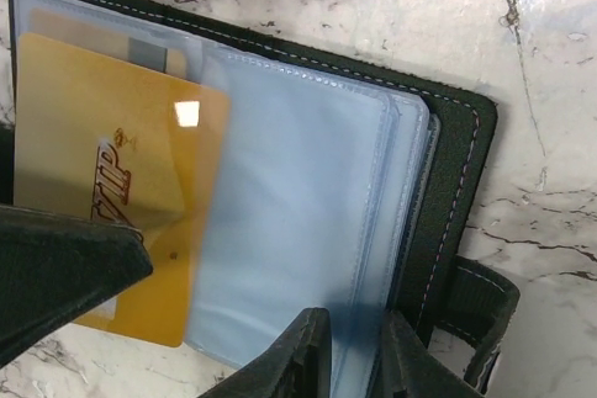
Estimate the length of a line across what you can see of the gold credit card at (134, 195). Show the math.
Physical span ≈ 5.5 cm
Edges: (15, 171), (209, 211)
Span in the image = √((209 − 15)² + (211 − 171)²) = 198 px
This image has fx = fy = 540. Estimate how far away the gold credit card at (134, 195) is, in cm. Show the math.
Depth = focal length × physical span ÷ span in the image = 540 × 5.5 ÷ 198 = 15.0 cm
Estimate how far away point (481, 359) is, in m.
0.135
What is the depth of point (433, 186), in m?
0.131
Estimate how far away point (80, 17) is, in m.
0.153
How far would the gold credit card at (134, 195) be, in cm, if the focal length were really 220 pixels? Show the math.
Depth = focal length × physical span ÷ span in the image = 220 × 5.5 ÷ 198 = 6.1 cm
